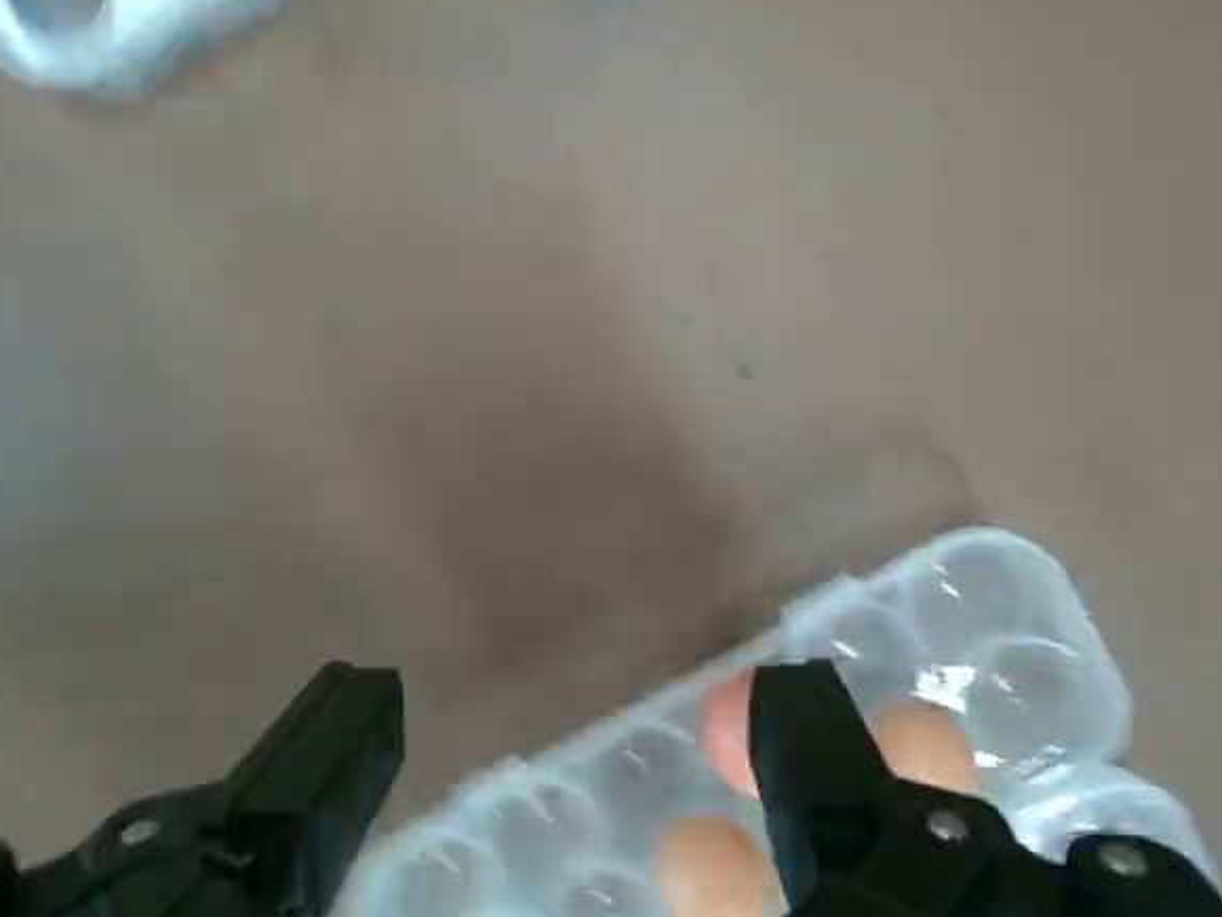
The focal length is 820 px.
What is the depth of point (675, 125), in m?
0.30
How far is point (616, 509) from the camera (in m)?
0.33
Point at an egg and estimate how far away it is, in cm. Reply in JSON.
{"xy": [723, 717], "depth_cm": 29.8}
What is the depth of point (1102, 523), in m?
0.33
